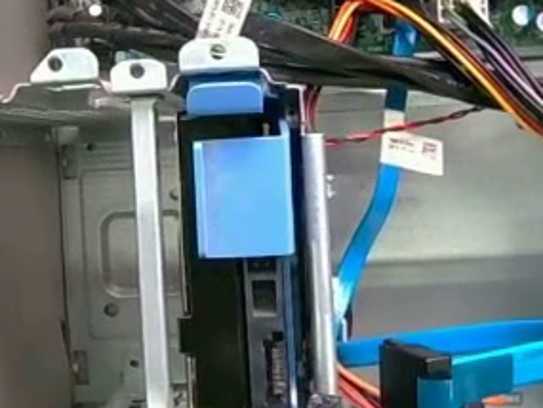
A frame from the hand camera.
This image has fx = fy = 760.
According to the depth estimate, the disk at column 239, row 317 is 171 millimeters from the camera.
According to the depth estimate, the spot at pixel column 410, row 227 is 325 millimeters from the camera.
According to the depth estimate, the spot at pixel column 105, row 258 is 321 millimeters from the camera.
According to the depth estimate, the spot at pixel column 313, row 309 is 178 millimeters from the camera.
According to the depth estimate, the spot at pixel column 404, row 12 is 259 millimeters from the camera.
